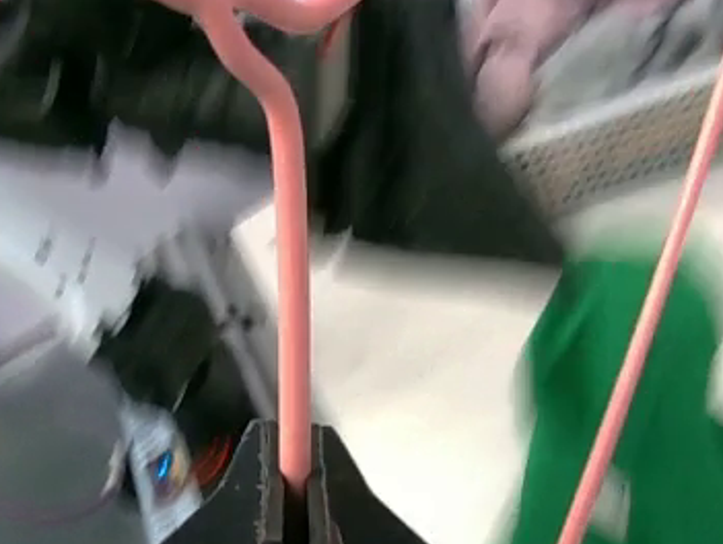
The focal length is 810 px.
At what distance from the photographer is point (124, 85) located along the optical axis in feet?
1.06

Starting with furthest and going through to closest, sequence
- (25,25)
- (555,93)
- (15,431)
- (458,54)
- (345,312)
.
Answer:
1. (15,431)
2. (345,312)
3. (555,93)
4. (25,25)
5. (458,54)

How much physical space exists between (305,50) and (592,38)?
0.37 m

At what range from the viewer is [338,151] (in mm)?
285

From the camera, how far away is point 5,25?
34.6 centimetres

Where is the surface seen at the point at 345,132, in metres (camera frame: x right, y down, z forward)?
(-0.006, -0.047, 0.281)

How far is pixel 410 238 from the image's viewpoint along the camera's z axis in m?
0.29

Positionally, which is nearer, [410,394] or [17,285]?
[17,285]

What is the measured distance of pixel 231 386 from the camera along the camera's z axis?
2.053ft

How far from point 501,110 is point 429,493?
292mm

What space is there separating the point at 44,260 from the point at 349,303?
0.27m

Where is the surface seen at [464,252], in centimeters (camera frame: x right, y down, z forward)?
(3.6, -0.7, 29.1)

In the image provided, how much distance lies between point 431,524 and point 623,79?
326mm

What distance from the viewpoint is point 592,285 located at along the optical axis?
274 mm

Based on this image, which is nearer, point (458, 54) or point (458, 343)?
point (458, 54)

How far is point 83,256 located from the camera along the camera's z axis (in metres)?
0.55

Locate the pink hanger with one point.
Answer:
[291, 246]

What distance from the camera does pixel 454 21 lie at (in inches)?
11.46
